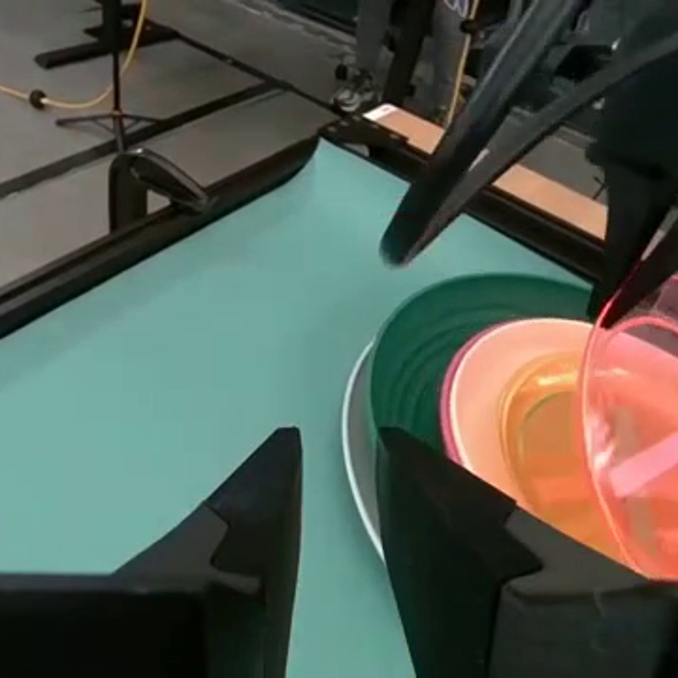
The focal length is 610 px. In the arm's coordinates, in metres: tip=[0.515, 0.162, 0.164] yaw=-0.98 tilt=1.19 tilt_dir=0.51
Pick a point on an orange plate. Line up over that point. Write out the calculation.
Orange plate: pixel (541, 419)
Going straight down, the gripper lands: below the picture
Offset right in the picture ≈ 0.151 m
Offset up in the picture ≈ 0.139 m
Picture right, in the arm's axes = (cos(yaw), sin(yaw)) = (cos(-0.98), sin(-0.98)) = (0.557, -0.830)
Picture up, in the arm's axes = (-sin(yaw), cos(yaw)) = (0.830, 0.557)
Move = offset right × picture right + offset up × picture up = 0.151 × (0.557, -0.830) + 0.139 × (0.830, 0.557) = (0.199, -0.048) m
Goal = tip + move = (0.515, 0.162) + (0.199, -0.048) = (0.714, 0.114) m
Distance to move = √(0.199² + (-0.048)²) = 0.205 m
Lined up before the move (within 0.02 m)? 0.205 ≥ 0.02, so no
